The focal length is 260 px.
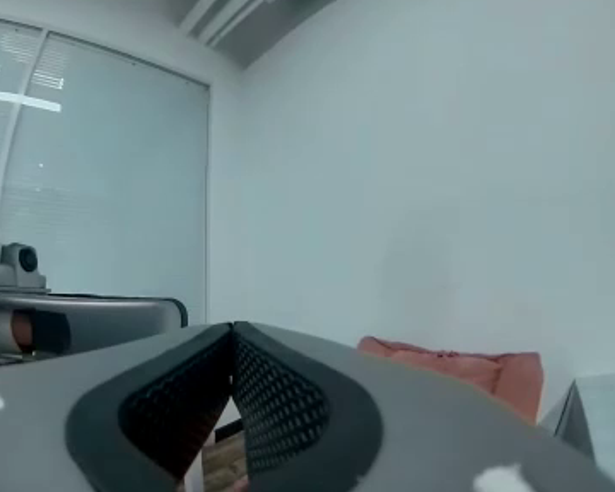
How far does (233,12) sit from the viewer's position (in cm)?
121.0

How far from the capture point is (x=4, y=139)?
572mm

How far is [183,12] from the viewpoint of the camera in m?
1.258

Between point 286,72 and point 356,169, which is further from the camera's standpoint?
point 286,72

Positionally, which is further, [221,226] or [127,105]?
[221,226]

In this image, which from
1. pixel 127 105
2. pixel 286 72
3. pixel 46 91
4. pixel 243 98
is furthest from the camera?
pixel 243 98

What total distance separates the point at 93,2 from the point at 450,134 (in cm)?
207.7

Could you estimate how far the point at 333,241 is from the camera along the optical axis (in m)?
1.289

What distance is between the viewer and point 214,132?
150.6 centimetres

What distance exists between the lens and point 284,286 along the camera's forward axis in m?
1.481

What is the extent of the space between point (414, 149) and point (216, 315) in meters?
1.383

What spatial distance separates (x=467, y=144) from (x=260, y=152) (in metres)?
1.163

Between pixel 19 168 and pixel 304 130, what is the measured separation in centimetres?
149.3

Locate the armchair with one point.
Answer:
(463,369)

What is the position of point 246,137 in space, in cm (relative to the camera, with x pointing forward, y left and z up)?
(166.2, 40.5, 75.9)

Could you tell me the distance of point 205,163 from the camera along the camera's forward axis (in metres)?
1.463

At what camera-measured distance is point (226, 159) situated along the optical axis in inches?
62.32

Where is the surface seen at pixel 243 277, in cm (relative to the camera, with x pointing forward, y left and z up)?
(168.9, 41.7, -21.7)
